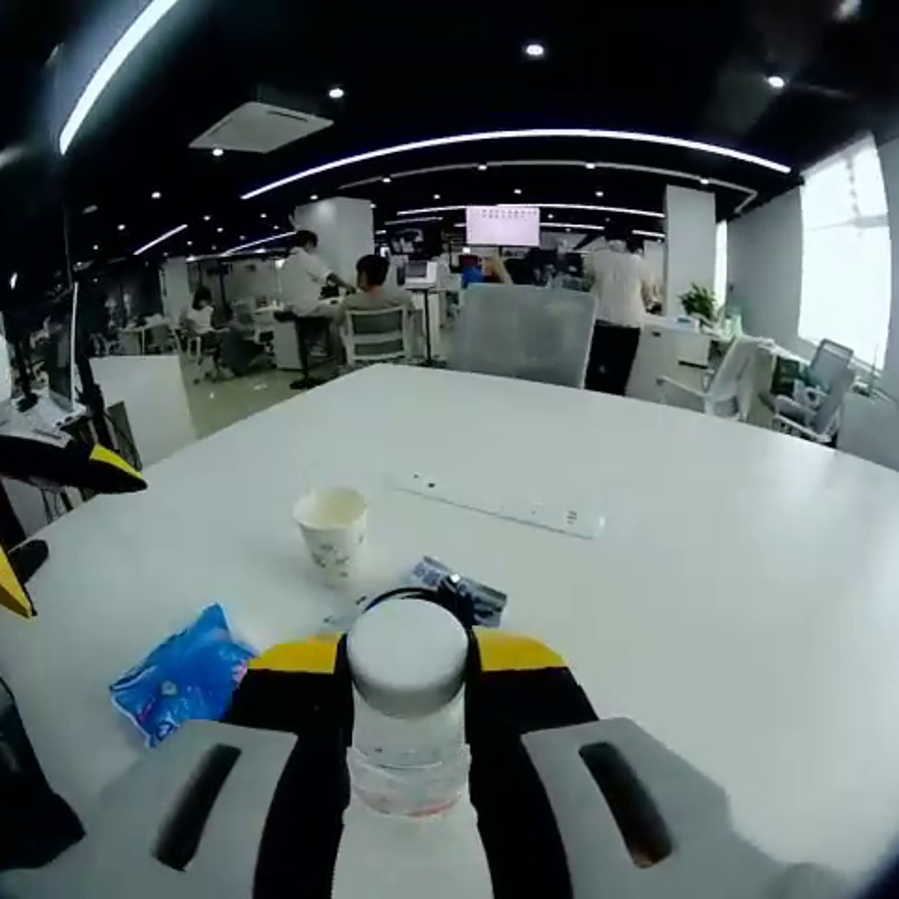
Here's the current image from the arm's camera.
> At the same distance, could all of the paper cup be captured in a frame sized to just contain the white cap at x=407, y=647?
A: no
B: yes
A
> To crop the white power strip out of this picture while leaving the white cap at x=407, y=647 in, which edge, right or left, should the crop come from?
A: right
B: left
A
> A case fits the white cap at x=407, y=647 snugly. Would there be room to spare if the paper cup were put in it instead?
A: no
B: yes
A
> Suppose this photo were printed on window glass so it reads correctly from indoors. Seen from indoors, is the paper cup to the right or left of the white power strip?
A: left
B: right
A
> If a photographer sorted just the white cap at x=407, y=647 and the white power strip into near and far layers, would the white cap at x=407, y=647 go in the foreground or the background?
A: the background
B: the foreground
B
